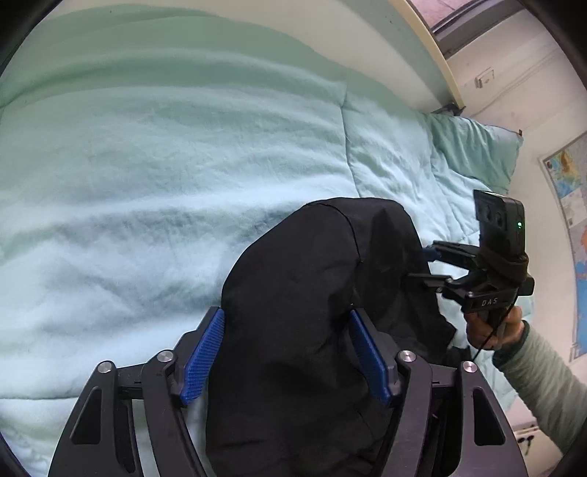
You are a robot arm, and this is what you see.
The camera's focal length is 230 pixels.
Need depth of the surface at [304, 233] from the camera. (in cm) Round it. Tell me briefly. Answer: The depth is 12cm.
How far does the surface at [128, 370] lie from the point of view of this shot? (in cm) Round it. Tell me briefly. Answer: Maybe 6cm.
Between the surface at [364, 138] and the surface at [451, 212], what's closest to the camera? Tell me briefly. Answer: The surface at [364, 138] is nearer.
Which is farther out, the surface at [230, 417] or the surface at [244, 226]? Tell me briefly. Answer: The surface at [244, 226] lies farther out.
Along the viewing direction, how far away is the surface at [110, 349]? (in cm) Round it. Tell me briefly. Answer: I'd estimate 7cm.
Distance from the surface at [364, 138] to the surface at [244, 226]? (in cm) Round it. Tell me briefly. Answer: 20cm or so.
